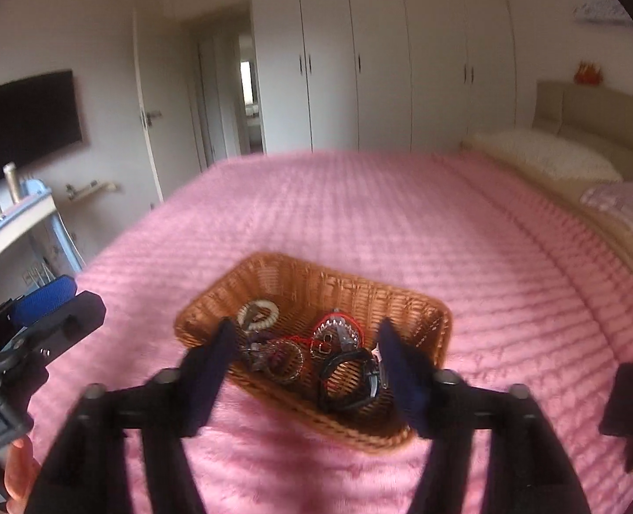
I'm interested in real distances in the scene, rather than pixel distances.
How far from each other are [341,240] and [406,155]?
894mm

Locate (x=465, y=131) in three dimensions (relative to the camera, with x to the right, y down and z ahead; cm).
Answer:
(116.8, -97.4, 171.9)

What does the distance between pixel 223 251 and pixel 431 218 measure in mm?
475

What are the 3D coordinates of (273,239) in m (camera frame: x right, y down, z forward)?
(-0.088, -0.036, 0.549)

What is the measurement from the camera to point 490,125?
1645 millimetres

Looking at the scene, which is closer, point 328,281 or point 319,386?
point 319,386

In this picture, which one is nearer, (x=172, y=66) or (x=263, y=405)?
(x=263, y=405)

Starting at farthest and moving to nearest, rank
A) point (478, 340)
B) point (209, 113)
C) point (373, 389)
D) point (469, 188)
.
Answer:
point (209, 113) → point (469, 188) → point (478, 340) → point (373, 389)

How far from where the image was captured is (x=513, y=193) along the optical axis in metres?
0.699

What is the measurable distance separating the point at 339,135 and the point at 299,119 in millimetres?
322

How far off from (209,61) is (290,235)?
3.815 meters

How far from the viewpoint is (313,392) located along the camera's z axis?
0.260m

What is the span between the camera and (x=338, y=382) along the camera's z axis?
0.265 meters

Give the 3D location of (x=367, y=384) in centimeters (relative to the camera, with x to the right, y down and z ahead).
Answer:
(4.9, 12.0, 23.3)

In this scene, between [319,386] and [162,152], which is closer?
[319,386]

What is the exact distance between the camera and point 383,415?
0.764ft

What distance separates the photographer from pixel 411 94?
64.43 inches

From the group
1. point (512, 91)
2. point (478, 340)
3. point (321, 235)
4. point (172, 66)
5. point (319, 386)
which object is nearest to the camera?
point (319, 386)

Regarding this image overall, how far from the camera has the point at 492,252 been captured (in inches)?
18.71

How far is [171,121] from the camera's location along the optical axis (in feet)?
6.675

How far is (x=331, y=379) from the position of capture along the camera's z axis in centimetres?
26.7

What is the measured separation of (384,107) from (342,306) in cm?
185.0

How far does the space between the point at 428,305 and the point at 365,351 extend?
3.82 inches
